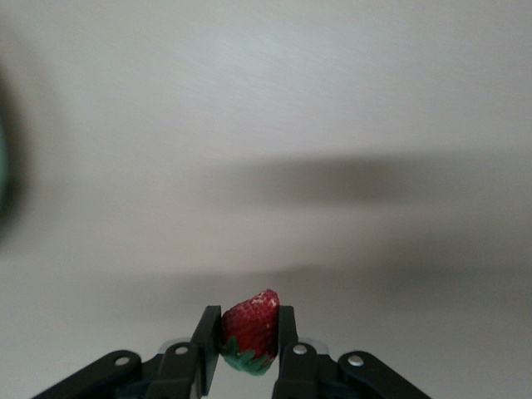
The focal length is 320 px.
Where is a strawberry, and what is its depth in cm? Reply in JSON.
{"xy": [250, 336], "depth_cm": 14.1}
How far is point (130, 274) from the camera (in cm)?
23.1
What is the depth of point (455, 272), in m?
0.20
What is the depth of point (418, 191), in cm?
18.8
